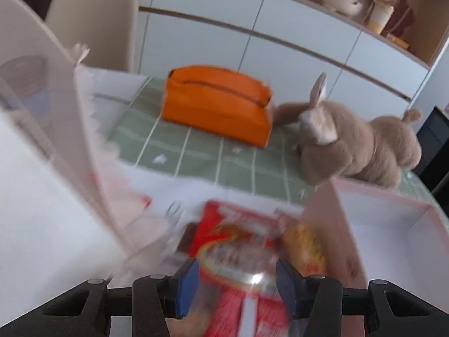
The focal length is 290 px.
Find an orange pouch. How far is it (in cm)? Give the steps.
Pixel: (217, 104)
Endpoints: (164, 85), (269, 115)
Apparent span = sqrt((269 - 164)**2 + (115 - 85)**2) = 109 px
Actual span ~ 14.6 cm
Depth = focal length * actual span / apparent span = 290 * 14.6 / 109 = 38.8 cm
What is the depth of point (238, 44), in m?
1.023
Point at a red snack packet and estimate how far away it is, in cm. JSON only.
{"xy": [236, 275], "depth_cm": 22.0}
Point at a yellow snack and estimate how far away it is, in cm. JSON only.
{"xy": [305, 249], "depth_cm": 26.7}
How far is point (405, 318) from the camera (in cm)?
6.3
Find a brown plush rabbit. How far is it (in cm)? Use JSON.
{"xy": [349, 139], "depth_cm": 35.6}
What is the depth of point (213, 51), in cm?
104.1
